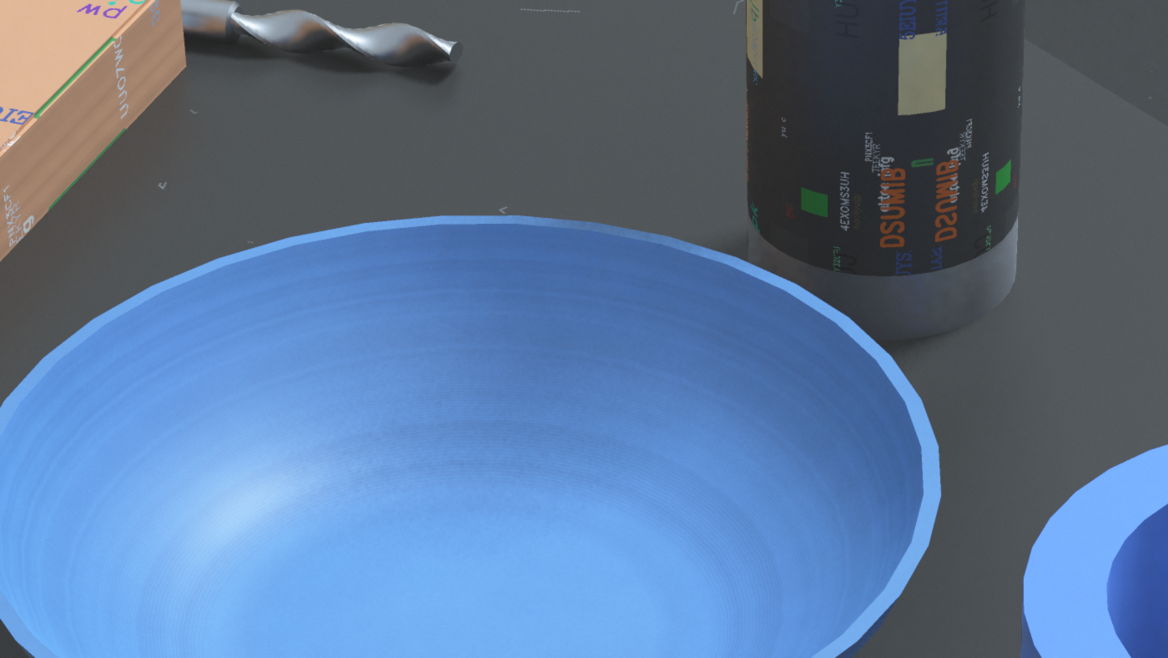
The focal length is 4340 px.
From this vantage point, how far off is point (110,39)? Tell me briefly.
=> 92.4 centimetres, roughly.
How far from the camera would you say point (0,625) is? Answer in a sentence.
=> Point (0,625) sits about 78.9 centimetres away.
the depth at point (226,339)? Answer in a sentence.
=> The camera is 81.6 centimetres from point (226,339).
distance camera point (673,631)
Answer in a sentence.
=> The depth is 77.5 centimetres.
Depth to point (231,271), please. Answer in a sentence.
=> Its depth is about 81.7 centimetres.
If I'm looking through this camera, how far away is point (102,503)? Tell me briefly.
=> Roughly 78.7 centimetres.
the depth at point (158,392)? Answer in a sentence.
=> It's roughly 80.6 centimetres from the lens.
